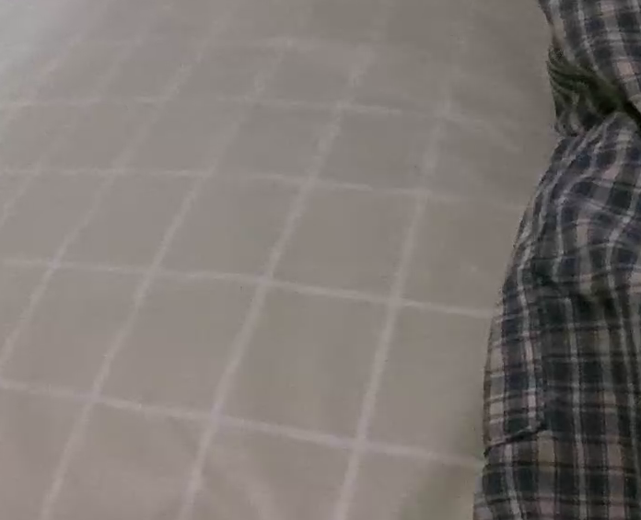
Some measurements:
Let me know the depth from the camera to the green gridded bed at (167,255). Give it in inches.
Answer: 9.1 in
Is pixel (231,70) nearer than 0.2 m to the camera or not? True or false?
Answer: false
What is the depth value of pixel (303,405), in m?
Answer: 0.188 m
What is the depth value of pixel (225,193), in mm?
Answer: 249 mm
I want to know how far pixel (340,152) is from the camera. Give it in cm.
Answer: 25.9 cm
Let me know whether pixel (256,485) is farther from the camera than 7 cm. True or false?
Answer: true
